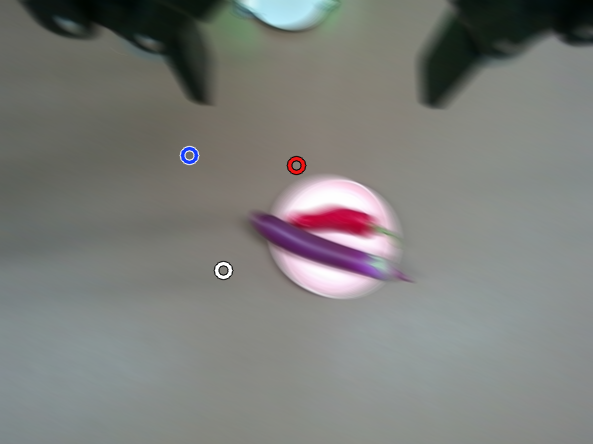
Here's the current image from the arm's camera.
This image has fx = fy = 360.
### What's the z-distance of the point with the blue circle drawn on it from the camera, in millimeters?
Somewhere near 644 mm.

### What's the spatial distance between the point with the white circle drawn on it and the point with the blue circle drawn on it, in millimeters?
I get 217 mm.

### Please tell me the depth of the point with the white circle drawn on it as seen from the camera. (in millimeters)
Roughly 592 mm.

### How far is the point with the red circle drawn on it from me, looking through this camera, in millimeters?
About 642 mm from the camera.

